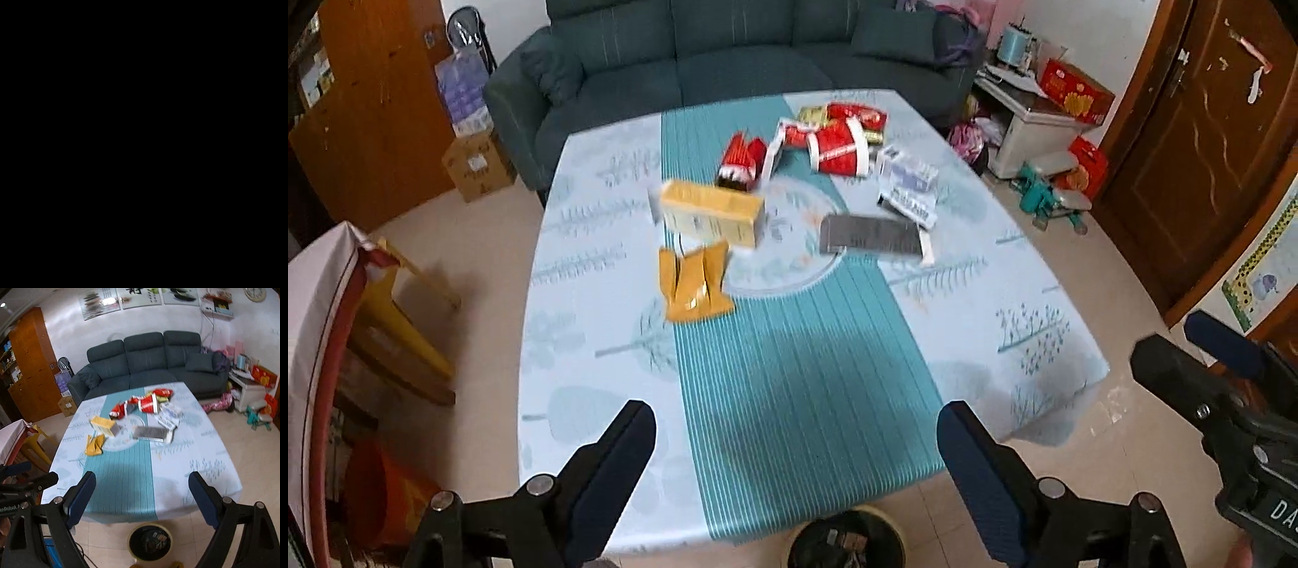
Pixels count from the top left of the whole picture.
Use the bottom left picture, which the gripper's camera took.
Distance of the spot at pixel (x=212, y=387) from the lens (metres)? Leave out the unit.
1.39

If I'm looking through this camera, how far away is the spot at pixel (x=46, y=380) (metres)? Leave out the unit.
1.81

Find the distance between the bin at (x=150, y=542) and the camera. (Unit: metres) Leave out the unit.
0.62

In this picture, how far from the camera is the spot at pixel (x=126, y=447) (metres)? Leave out the unit.
0.44

How distant is the spot at pixel (x=248, y=394) from the bin at (x=150, y=542) (metres)? Leave out the unit.
1.79

I want to know how far the spot at pixel (x=178, y=377) is from the camera. (Unit: metres) Leave out the unit.
1.49

What's the distance to the spot at pixel (x=109, y=380) from the camera position (metres)? Leave out the unit.
1.80

Which sits in front relative to the camera, the spot at pixel (x=145, y=323) or the spot at pixel (x=248, y=394)?
spot at pixel (x=248, y=394)

